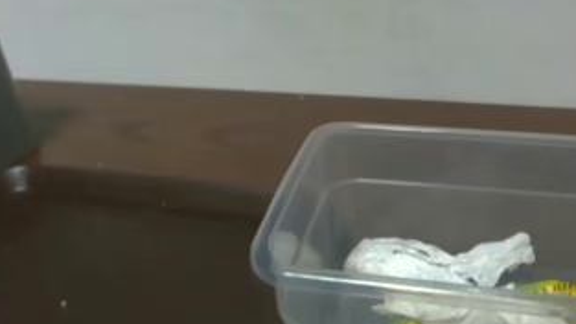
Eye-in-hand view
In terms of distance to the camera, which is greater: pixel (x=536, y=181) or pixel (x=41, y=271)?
Pixel (x=41, y=271)
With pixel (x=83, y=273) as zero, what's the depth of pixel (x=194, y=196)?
Approx. 2.8 inches
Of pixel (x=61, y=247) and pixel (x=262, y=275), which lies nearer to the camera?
Pixel (x=262, y=275)
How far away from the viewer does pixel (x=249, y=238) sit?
Approx. 16.3 inches
